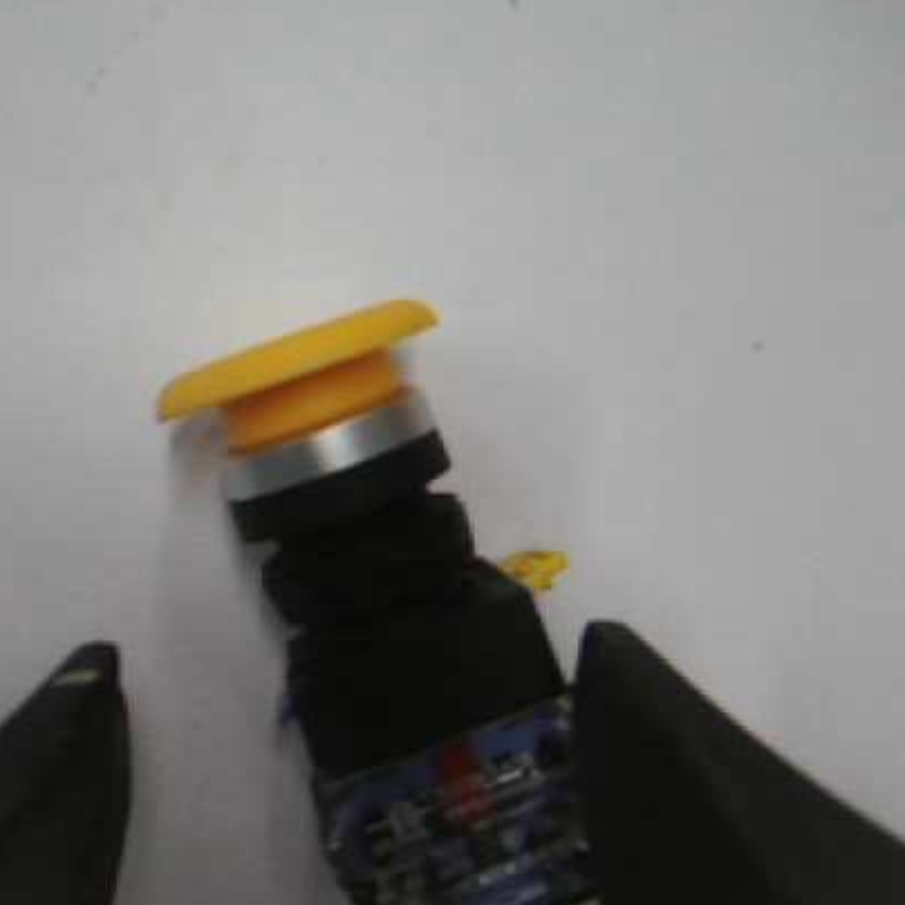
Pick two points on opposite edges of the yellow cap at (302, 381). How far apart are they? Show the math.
Physical size ~ 1.1 cm
Edges: (286, 337), (319, 425)
Size in pixels = sqrt((319 - 286)**2 + (425 - 337)**2) = 94 px
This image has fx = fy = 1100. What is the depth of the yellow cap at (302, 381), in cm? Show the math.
Depth = focal length * physical size / size in pixels = 1100 * 1.1 / 94 = 12.9 cm
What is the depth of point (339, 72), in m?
0.164
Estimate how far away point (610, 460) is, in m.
0.166
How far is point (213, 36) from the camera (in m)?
0.162
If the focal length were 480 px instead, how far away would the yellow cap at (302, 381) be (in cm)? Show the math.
Depth = focal length * physical size / size in pixels = 480 * 1.1 / 94 = 5.6 cm
